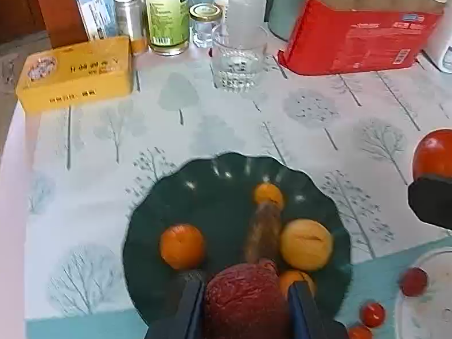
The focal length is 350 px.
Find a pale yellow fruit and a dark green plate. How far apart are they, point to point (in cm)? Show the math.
Pale yellow fruit: pixel (307, 245), depth: about 33.8 cm
Dark green plate: pixel (226, 176), depth: about 41.5 cm
Offset in the image plane: about 10.9 cm
Depth offset = 41.5 - 33.8 = 7.7 cm
Straight-line distance = sqrt(offset in the image plane^2 + depth offset^2) = sqrt(10.9^2 + 7.7^2) = 13.3 cm
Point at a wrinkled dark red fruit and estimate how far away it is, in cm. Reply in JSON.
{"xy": [246, 311], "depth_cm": 10.2}
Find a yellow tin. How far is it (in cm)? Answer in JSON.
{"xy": [77, 76], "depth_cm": 45.2}
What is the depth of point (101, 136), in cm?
45.6
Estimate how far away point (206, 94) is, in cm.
51.1
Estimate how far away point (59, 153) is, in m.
0.437
